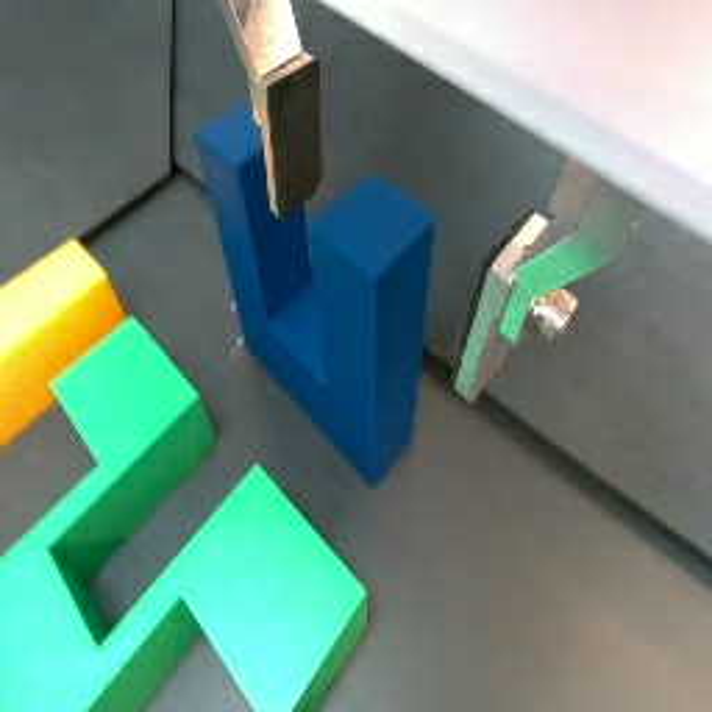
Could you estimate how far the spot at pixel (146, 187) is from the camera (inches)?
12.8 in
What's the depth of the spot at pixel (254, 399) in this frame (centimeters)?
23.5 cm
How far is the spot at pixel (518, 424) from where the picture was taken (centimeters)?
22.0 cm
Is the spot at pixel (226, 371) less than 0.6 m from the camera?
Yep
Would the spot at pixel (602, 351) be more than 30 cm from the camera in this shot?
Nope
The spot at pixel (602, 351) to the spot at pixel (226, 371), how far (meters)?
0.189 m
